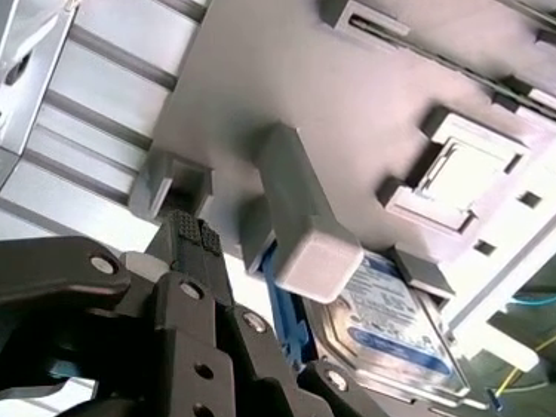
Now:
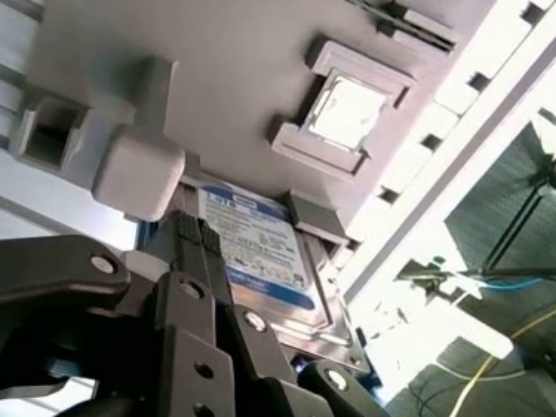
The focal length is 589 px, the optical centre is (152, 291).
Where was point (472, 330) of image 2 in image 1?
[496, 343]
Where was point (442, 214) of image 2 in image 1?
[535, 266]
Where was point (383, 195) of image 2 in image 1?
[479, 247]
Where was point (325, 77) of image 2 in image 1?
[442, 145]
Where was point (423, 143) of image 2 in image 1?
[524, 201]
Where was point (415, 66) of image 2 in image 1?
[528, 135]
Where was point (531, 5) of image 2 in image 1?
out of view
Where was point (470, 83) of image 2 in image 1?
out of view
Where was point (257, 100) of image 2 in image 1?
[372, 164]
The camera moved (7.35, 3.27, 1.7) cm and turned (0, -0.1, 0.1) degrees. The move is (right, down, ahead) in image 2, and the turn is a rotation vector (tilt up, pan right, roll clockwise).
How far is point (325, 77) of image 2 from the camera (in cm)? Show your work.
Same point in image 1: (442, 145)
Lens distortion: small
Without the rotation = (442, 145) rotated by (0, 0.1, -0.1) degrees = (443, 144)
Disparity in x = 443 - 325 = 118 px
Pixels from centre = 443 - 152 = 291 px
Depth = (focal length * move right - pixels from centre * move ahead) / disparity = (589 * 7.35 - 291 * 1.7) / 118 = (4329.15 - 494.7) / 118 = 3834.45 / 118 = 32.5 cm
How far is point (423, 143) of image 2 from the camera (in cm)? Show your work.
Same point in image 1: (524, 201)
Lens distortion: small
Without the rotation = (524, 201) rotated by (0, 0.1, -0.1) degrees = (525, 200)
Disparity in x = 525 - 423 = 102 px
Pixels from centre = 525 - 152 = 373 px
Depth = (focal length * move right - pixels from centre * move ahead) / disparity = (589 * 7.35 - 373 * 1.7) / 102 = (4329.15 - 634.1) / 102 = 3695.05 / 102 = 36.2 cm
